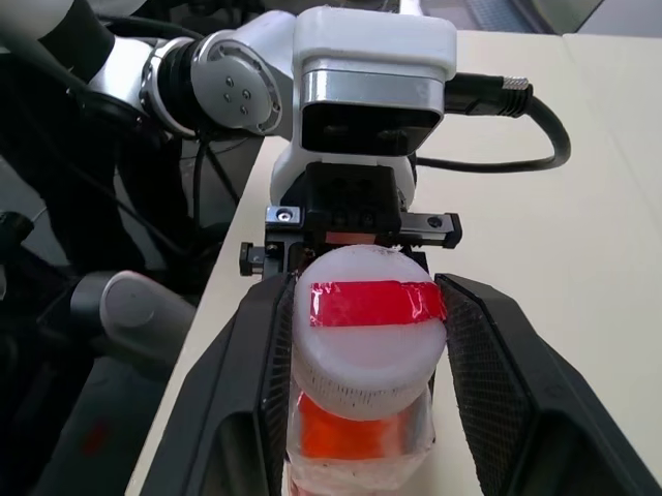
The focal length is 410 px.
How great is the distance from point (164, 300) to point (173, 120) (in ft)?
0.822

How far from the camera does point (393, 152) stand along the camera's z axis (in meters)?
0.136

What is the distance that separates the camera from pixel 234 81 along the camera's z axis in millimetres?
226

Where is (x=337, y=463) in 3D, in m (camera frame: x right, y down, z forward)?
(0.003, 0.065, 0.122)

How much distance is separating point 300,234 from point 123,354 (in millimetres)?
394

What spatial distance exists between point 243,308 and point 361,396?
0.111 ft

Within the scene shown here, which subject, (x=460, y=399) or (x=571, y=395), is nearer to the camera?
(x=571, y=395)

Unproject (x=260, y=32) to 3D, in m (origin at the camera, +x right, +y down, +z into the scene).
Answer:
(-0.038, -0.122, 0.227)

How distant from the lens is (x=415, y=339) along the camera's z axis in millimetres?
91

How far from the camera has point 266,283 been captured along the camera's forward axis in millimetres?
90

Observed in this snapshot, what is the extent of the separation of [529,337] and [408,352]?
0.092ft

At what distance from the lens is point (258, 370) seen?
64mm

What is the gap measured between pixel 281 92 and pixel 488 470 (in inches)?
8.18

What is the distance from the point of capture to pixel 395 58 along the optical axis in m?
0.101

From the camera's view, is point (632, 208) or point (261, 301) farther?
point (632, 208)

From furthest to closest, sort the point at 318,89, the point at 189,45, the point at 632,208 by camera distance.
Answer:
the point at 632,208
the point at 189,45
the point at 318,89

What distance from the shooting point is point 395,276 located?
0.322 feet

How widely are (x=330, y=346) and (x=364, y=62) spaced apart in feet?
0.232

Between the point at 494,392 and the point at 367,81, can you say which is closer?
the point at 494,392

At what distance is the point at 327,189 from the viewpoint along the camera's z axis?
0.140 meters

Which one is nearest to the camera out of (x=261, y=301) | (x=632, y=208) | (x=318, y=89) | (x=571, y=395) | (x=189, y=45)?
(x=571, y=395)

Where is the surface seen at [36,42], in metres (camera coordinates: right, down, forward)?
(-0.169, -0.120, 0.233)

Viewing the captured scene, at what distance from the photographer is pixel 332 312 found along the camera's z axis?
0.302ft
